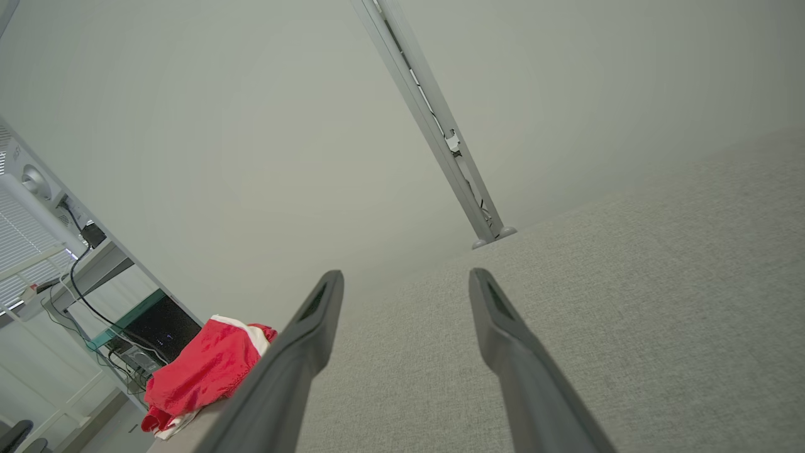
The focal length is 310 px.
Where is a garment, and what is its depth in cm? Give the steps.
Pixel: (204, 371)
Endpoints: (143, 430), (255, 323)
Span in the image = sqrt((255 - 143)^2 + (430 - 323)^2) = 155 px
Real span ≈ 23.5 cm
Depth = focal length * real span / span in the image = 310 * 23.5 / 155 = 47.0 cm
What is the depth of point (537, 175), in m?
0.67
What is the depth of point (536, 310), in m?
0.29
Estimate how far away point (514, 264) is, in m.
0.37
